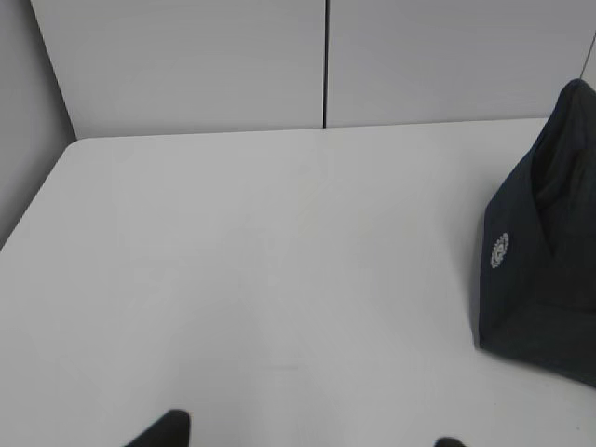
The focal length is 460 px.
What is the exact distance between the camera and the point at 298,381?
35.3cm

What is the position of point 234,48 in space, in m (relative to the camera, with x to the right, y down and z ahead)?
(-0.082, -0.204, 0.587)

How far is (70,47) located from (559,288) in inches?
23.22

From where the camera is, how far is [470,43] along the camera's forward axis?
0.599 meters

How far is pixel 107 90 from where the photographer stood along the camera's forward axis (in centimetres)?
61.8

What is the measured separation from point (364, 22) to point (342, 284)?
1.119 feet

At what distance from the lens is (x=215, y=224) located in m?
0.486

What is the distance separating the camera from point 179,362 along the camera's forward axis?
368mm

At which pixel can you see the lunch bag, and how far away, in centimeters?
[545, 252], 31.0 centimeters

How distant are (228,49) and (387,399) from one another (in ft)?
1.479

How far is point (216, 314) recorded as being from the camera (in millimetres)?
401

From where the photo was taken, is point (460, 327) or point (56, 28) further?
point (56, 28)

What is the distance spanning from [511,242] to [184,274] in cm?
28.9

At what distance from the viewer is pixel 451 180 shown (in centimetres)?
53.2

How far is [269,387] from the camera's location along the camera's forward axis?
1.149 ft

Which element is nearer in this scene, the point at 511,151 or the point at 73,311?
the point at 73,311

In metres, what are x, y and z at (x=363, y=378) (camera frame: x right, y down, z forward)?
(0.050, 0.131, 0.355)
